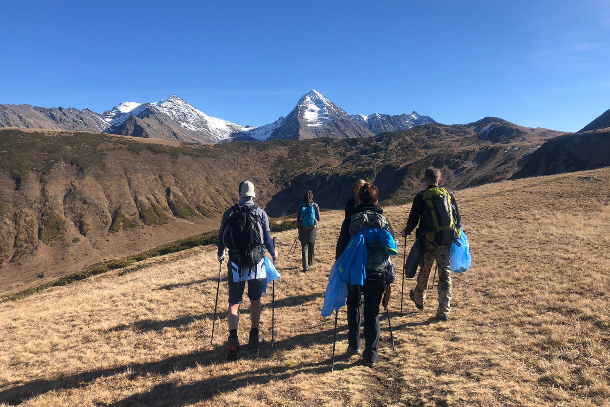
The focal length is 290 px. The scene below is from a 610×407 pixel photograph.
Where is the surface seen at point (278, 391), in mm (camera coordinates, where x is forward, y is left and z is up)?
(4977, 450, -3221)

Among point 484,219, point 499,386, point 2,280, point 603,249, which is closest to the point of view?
point 499,386

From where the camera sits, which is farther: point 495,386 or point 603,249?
point 603,249

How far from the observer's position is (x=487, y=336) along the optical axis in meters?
6.16

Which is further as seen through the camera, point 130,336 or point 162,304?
point 162,304

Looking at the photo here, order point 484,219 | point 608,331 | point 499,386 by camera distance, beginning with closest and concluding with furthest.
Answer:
point 499,386, point 608,331, point 484,219

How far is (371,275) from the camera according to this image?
203 inches

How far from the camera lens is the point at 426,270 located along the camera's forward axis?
728cm

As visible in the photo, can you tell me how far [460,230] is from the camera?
7070mm

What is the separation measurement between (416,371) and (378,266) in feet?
6.53

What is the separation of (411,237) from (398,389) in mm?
14832

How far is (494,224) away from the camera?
17.8 m

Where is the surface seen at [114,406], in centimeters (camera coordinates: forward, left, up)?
(516, 338, -360)

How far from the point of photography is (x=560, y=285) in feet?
26.1

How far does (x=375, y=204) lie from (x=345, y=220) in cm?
71

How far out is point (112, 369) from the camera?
6.49 meters

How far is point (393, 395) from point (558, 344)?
3.32 metres

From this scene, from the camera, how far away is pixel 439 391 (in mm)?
4488

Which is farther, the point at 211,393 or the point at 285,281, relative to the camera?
the point at 285,281

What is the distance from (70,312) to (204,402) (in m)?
9.68

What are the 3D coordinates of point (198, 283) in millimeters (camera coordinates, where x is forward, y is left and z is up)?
(13008, 4789, -3585)

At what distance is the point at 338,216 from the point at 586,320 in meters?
27.6

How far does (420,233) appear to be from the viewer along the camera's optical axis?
710 centimetres
